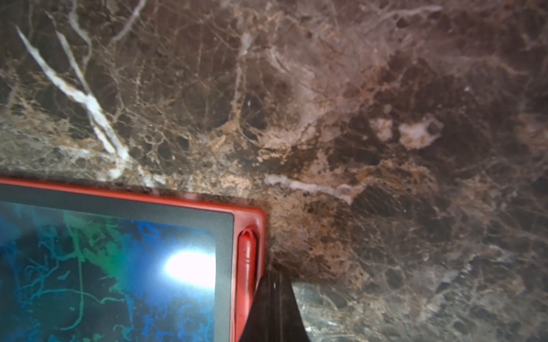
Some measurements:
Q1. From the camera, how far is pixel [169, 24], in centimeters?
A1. From the viewpoint of this photo, pixel [169, 24] is 8.8cm away.

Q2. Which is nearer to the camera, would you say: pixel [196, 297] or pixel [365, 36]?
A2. In the depth comparison of pixel [196, 297] and pixel [365, 36], the closer one is pixel [365, 36].

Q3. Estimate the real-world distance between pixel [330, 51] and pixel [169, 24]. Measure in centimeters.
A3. The distance from pixel [330, 51] to pixel [169, 24] is 7.3cm.

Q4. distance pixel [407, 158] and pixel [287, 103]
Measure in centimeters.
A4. As the crow flies, pixel [407, 158] to pixel [287, 103] is 5.8cm.

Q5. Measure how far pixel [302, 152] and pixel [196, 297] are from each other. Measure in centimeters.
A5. distance from pixel [302, 152] to pixel [196, 297] is roughly 9.0cm

